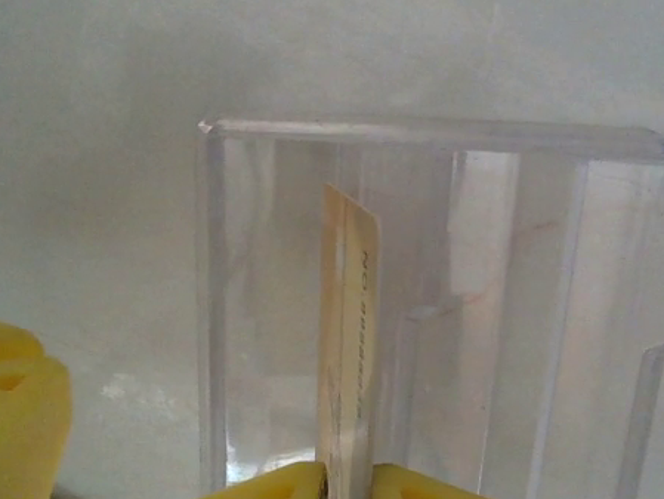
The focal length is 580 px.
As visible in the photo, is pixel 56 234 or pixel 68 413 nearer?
pixel 68 413

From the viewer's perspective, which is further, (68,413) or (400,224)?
(400,224)

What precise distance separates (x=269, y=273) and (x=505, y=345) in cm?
5.6

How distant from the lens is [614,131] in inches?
4.67

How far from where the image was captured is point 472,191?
0.124 metres

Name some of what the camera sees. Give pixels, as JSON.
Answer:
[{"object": "tan card", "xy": [349, 326]}]

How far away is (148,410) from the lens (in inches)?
5.73

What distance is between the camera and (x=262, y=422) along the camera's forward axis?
0.466 feet

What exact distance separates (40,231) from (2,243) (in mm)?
11

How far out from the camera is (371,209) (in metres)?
0.128

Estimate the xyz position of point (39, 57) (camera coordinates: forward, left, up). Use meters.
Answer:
(0.131, 0.065, 0.043)

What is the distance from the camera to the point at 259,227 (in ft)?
0.434

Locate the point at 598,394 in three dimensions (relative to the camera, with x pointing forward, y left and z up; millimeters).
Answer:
(130, -61, -33)

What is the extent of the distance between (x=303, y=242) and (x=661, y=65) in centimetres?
8.1

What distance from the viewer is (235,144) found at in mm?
129

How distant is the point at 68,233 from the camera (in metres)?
0.139

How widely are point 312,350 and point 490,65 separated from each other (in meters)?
0.073
